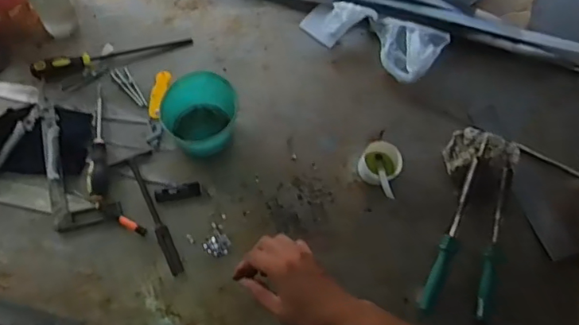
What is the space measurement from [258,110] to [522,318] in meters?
0.562

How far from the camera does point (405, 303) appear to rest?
88.5 centimetres

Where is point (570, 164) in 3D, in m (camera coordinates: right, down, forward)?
(0.530, 0.002, 1.023)

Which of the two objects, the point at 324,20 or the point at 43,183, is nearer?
the point at 43,183

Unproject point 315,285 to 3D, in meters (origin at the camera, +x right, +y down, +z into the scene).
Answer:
(0.027, 0.134, 0.571)

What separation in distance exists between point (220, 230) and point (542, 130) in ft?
2.087

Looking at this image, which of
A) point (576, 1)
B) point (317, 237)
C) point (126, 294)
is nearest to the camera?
point (126, 294)

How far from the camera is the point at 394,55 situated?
1.017 m

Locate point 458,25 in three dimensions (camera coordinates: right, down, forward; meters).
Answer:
(0.347, -0.284, 1.091)

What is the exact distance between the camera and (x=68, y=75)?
0.936m

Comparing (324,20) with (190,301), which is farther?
(324,20)

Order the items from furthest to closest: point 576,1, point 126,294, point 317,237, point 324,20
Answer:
1. point 576,1
2. point 324,20
3. point 317,237
4. point 126,294

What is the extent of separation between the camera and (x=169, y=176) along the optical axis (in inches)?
35.65

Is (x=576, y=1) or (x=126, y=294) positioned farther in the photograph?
(x=576, y=1)

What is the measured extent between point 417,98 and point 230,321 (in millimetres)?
545

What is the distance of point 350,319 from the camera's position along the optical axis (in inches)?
21.95

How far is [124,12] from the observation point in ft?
3.351

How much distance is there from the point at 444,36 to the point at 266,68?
0.351 metres

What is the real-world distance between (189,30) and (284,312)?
2.087 ft

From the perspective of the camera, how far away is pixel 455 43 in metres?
1.025

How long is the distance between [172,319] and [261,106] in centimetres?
40.5

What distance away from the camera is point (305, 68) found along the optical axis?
0.992 metres

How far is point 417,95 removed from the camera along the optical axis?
3.361 ft
